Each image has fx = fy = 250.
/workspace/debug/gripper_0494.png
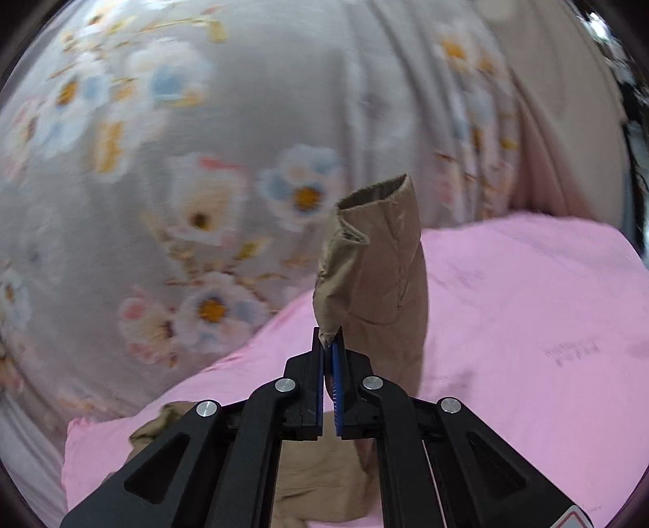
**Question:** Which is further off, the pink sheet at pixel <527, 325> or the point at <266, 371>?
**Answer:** the point at <266, 371>

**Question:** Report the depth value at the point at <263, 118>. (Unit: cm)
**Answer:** 37.5 cm

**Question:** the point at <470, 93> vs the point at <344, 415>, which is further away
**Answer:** the point at <470, 93>

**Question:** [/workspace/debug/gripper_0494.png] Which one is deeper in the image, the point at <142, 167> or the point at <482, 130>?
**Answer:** the point at <482, 130>

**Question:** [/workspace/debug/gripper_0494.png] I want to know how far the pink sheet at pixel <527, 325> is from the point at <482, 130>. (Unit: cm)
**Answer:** 40.7 cm

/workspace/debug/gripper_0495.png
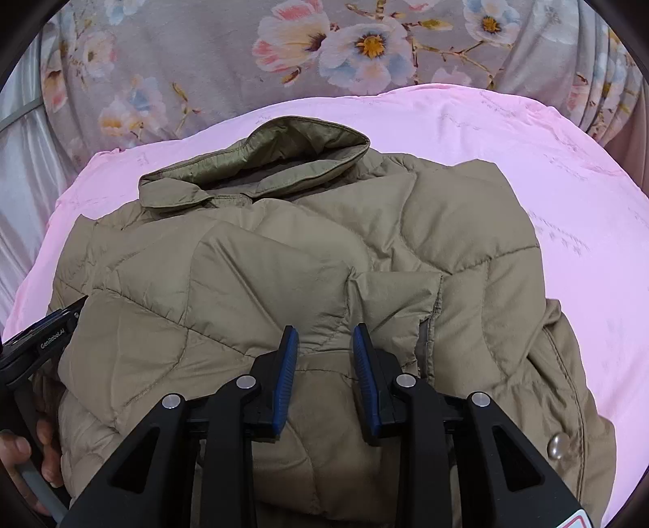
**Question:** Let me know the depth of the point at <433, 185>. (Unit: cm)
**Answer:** 14.9 cm

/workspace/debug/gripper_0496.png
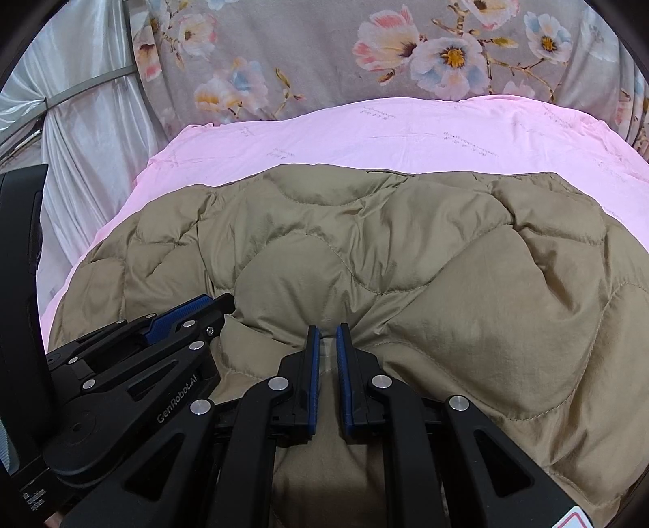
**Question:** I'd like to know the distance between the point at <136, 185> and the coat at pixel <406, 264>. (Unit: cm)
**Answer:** 80.7 cm

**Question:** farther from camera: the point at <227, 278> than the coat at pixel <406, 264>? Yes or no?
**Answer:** yes

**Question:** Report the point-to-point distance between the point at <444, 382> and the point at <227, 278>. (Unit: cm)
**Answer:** 14.0 cm

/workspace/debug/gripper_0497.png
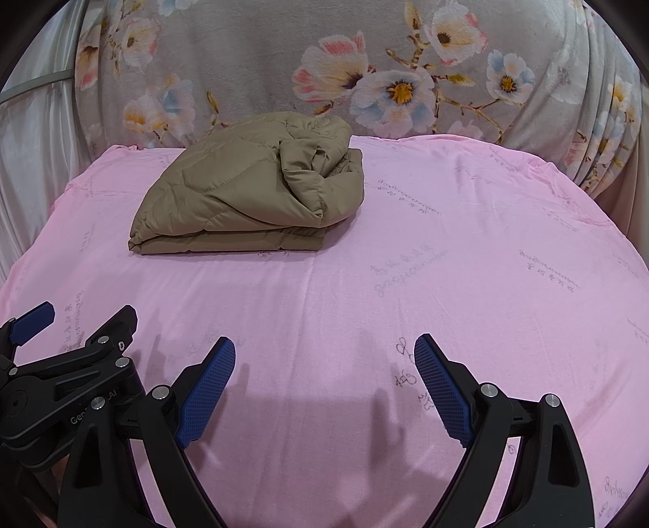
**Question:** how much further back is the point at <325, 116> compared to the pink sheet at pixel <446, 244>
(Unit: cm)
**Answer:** 28.4 cm

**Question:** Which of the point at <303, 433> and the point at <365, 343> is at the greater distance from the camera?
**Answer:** the point at <365, 343>

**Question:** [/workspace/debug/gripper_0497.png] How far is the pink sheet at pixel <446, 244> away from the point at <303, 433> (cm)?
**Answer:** 23.2 cm

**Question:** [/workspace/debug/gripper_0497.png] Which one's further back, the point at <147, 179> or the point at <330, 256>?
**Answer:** the point at <147, 179>

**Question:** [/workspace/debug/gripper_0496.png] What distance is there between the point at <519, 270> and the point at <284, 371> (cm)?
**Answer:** 11.0 cm

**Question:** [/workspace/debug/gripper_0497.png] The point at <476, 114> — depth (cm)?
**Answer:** 47.4 cm

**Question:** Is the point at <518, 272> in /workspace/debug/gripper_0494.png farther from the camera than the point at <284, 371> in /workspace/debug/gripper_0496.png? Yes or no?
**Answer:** yes

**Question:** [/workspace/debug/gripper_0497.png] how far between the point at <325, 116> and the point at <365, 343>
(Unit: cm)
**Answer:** 57.4 cm

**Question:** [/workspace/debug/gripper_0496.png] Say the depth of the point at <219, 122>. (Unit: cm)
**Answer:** 69.1 cm

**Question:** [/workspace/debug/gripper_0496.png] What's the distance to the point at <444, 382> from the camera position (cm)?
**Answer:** 8.4 cm

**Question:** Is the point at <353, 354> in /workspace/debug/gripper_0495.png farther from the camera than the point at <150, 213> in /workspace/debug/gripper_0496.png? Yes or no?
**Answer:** no

